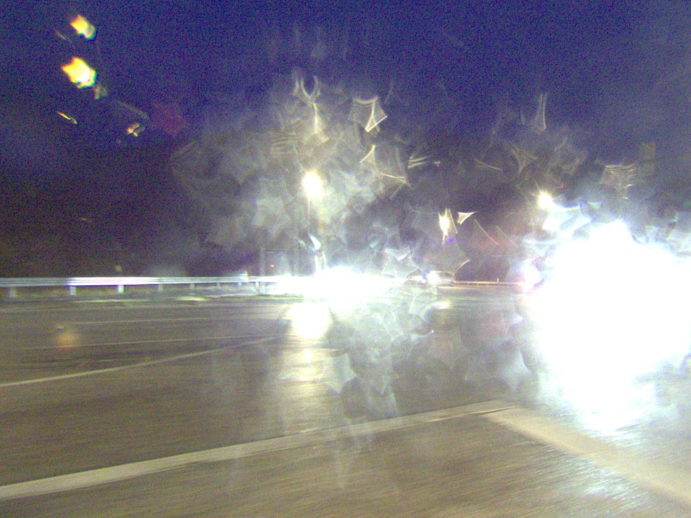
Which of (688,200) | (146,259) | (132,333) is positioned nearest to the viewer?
(132,333)

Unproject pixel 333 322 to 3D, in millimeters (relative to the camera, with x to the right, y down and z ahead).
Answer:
(-265, 1362, 10808)

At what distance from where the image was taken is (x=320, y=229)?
720 inches

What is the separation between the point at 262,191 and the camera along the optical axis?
62.2 ft

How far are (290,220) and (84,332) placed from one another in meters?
10.6

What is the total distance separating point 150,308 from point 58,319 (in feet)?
7.76

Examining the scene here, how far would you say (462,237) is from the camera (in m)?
23.8

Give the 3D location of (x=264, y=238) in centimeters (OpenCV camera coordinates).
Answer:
(-311, -78, 1898)

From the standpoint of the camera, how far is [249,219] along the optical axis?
18659 millimetres

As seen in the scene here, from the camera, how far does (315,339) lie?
28.5ft

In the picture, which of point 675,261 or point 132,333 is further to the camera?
point 675,261

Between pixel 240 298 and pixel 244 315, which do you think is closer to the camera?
pixel 244 315

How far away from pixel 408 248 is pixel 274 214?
7.99 metres

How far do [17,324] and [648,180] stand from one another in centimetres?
2150

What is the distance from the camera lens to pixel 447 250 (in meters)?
24.1

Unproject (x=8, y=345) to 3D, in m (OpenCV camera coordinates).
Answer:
(-5.18, 1.28, 7.91)

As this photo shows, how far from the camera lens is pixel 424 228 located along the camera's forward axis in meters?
24.2

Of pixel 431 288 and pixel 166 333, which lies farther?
pixel 431 288

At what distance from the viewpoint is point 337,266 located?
40312 millimetres

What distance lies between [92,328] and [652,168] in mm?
20444

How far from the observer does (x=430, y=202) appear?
2414cm

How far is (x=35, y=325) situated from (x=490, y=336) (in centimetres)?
888

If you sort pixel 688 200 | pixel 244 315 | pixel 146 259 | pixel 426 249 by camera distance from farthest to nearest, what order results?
pixel 146 259 > pixel 426 249 > pixel 688 200 > pixel 244 315
